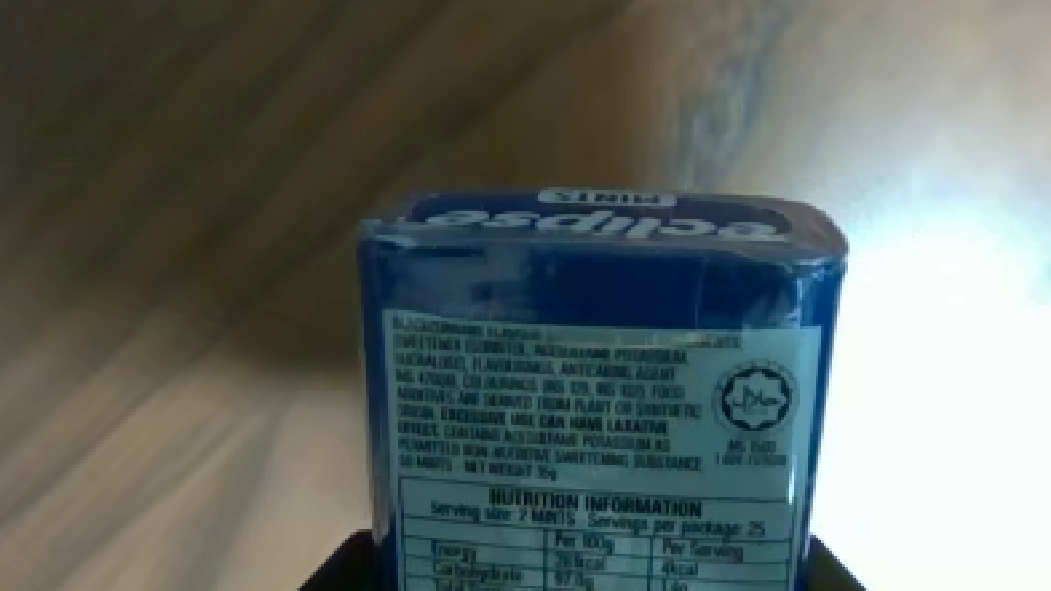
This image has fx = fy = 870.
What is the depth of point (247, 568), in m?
0.14
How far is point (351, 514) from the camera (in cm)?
13.1
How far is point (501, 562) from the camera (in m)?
0.07
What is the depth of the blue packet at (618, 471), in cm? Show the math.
Real size ≈ 3.6 cm
Edges: (373, 471), (814, 471)
Apparent size = 814 − 373 = 441 px
Depth = focal length × real size ÷ apparent size = 870 × 3.6 ÷ 441 = 7.1 cm
